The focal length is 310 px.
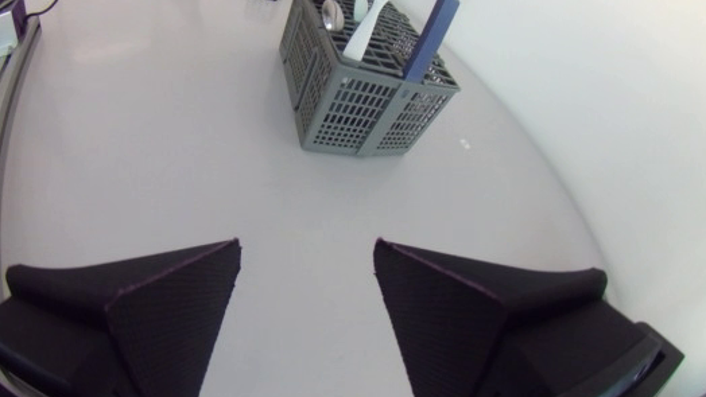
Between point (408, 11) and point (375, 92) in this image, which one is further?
point (408, 11)

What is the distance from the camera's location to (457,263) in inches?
2.95

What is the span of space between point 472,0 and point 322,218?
2.215ft

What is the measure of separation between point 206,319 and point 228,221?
0.180 meters

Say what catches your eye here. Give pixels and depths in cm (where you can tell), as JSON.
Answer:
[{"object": "white utensil", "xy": [363, 28]}, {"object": "basket", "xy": [356, 101], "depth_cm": 28.5}]

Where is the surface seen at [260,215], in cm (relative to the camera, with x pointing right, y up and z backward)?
(-8.3, -1.7, -26.8)

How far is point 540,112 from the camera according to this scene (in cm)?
58.3

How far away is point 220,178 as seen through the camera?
0.270 metres

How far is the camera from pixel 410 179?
14.64 inches

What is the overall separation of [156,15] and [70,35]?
15.5 centimetres

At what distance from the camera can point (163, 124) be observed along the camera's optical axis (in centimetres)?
27.1

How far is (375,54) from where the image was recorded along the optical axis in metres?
0.273

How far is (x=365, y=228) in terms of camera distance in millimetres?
308

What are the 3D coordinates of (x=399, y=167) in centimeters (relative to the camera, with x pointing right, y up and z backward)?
(5.8, 3.8, -37.6)

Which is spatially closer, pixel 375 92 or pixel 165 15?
pixel 375 92

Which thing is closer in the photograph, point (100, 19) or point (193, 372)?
point (193, 372)

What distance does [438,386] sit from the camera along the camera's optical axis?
65mm

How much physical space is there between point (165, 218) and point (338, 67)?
0.201 meters
